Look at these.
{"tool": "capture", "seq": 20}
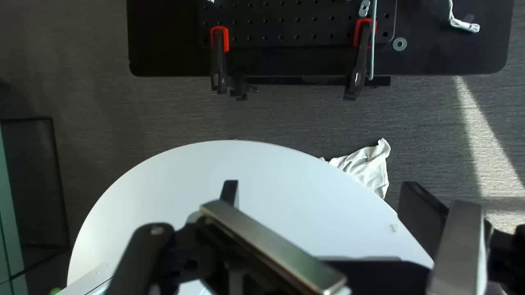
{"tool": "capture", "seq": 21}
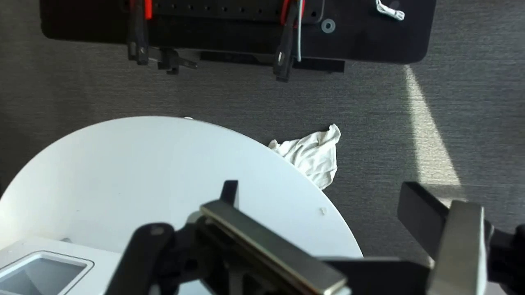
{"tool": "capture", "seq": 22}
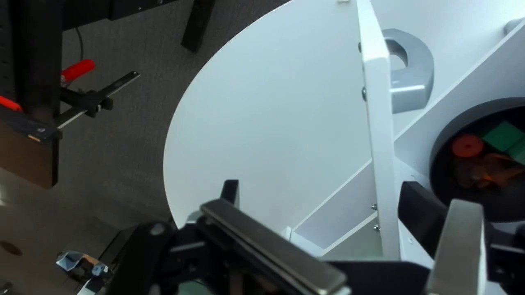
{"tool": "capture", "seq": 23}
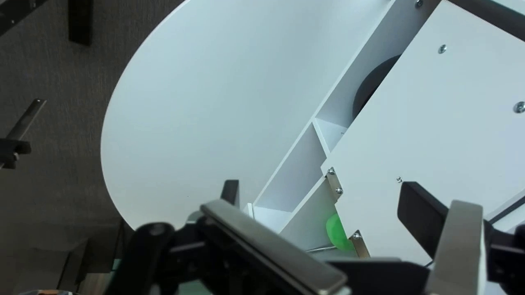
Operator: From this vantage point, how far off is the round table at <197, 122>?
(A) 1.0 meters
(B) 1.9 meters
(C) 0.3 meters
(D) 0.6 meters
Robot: (D) 0.6 meters
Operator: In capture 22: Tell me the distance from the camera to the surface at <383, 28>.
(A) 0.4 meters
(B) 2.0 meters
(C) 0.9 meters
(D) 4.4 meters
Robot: (A) 0.4 meters
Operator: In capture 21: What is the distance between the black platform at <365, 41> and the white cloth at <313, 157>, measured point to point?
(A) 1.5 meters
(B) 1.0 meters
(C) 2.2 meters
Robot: (B) 1.0 meters
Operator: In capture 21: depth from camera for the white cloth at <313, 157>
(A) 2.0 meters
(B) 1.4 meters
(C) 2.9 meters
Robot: (B) 1.4 meters
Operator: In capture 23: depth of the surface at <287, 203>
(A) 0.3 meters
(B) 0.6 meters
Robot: (B) 0.6 meters
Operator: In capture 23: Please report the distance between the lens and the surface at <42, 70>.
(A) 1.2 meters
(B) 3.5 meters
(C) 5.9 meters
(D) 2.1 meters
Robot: (A) 1.2 meters
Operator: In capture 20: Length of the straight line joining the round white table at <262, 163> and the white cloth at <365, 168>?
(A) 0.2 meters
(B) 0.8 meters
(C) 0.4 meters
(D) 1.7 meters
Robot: (B) 0.8 meters
